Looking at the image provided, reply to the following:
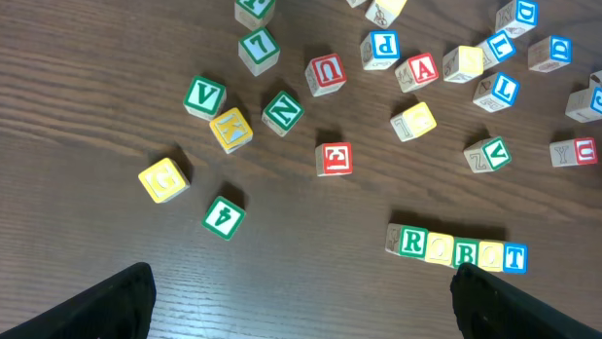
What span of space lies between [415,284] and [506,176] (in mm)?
173

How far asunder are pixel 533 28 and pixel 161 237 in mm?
511

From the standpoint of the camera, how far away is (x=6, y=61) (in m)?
0.289

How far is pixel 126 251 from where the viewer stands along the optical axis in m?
0.294

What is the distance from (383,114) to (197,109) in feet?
0.652

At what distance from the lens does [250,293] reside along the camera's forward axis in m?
0.312

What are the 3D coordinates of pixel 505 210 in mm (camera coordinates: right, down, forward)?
(244, 49, 375)

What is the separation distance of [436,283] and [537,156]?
20.7 cm

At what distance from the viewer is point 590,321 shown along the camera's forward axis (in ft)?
1.260

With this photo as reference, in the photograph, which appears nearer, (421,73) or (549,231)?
(421,73)

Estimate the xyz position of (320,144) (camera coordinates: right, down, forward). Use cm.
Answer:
(2.1, -2.6, 33.8)

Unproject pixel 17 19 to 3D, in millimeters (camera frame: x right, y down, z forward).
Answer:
(-265, -140, 294)

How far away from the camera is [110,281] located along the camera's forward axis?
79 millimetres

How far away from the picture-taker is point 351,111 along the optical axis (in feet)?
1.143

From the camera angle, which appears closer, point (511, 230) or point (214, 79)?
point (214, 79)

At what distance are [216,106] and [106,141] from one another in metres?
0.112

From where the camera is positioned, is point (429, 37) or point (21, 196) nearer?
point (21, 196)

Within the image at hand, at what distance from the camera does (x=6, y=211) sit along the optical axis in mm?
278

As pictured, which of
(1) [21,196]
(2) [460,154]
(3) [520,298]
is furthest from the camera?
(2) [460,154]

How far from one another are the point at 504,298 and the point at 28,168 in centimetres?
36.5

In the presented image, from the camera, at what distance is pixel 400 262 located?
34.4cm

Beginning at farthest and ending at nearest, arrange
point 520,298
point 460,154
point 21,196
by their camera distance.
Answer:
1. point 460,154
2. point 21,196
3. point 520,298

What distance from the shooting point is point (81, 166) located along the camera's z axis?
0.961ft
